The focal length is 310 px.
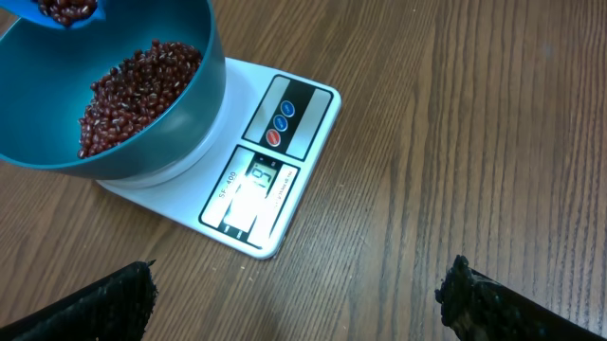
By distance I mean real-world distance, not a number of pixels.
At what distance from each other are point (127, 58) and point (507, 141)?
13.01 inches

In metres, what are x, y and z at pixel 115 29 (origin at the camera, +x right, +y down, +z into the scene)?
(-0.165, -0.123, 0.265)

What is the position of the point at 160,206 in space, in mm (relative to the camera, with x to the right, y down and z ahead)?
(-113, 27, 241)

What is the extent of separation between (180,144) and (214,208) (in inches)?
2.27

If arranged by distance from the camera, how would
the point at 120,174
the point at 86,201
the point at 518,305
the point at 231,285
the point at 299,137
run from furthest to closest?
1. the point at 86,201
2. the point at 299,137
3. the point at 231,285
4. the point at 120,174
5. the point at 518,305

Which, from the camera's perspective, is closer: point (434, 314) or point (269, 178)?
point (434, 314)

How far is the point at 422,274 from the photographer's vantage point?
0.209 meters

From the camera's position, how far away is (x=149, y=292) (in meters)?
0.095

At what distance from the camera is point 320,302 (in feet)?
0.698

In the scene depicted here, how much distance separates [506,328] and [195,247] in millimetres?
219

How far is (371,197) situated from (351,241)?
0.037m

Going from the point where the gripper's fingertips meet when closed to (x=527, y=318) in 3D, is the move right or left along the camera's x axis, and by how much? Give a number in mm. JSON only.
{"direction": "right", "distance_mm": 48}

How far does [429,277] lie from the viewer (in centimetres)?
20.8

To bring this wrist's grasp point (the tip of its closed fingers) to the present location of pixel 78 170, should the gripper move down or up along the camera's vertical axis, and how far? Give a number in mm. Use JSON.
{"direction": "up", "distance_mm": 34}

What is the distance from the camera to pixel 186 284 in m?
0.233

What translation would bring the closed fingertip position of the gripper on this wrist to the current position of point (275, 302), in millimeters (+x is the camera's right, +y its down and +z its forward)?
(-20, 59, 122)

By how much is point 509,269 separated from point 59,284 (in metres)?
0.342

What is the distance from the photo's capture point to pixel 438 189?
22.9 cm

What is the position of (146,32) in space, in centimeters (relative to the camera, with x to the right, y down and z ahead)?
(-14.2, -12.4, 27.3)

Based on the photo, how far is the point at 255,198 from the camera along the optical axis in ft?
0.762

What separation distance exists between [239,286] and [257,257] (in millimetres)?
29

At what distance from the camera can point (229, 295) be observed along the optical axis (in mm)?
225

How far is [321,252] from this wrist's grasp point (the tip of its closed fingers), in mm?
133

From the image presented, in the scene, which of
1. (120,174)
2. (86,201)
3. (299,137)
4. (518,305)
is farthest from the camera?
(86,201)

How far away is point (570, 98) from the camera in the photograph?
240 millimetres

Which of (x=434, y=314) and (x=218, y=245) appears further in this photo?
(x=218, y=245)

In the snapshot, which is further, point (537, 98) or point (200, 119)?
point (537, 98)
